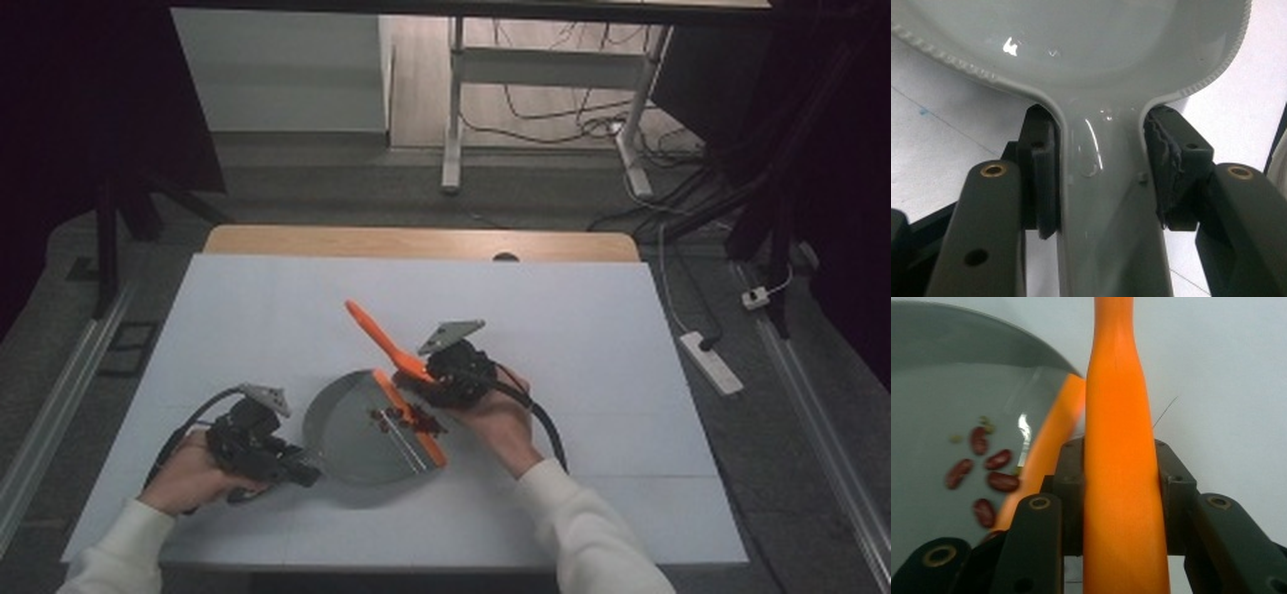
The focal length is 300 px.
Can you tell if the surface at [1186, 261] is more than 6 centimetres away from the camera? Reply YES or NO.
YES

Ranking the surface at [1079, 244] and the surface at [1019, 109] by distance from the camera, which comes out farther?
the surface at [1019, 109]

Please tell me whether the surface at [941, 193] or the surface at [1169, 47] is farther from the camera.
the surface at [1169, 47]

The surface at [1185, 274] is how far from the camera?
13.9 centimetres

Say the depth of the surface at [1176, 253].
13.9 centimetres

What is the true 3D distance from the surface at [941, 193] to the surface at [1079, 244]?
5.6 centimetres

What distance separates the surface at [1186, 261] from the surface at [1169, 47]?
10.1 centimetres

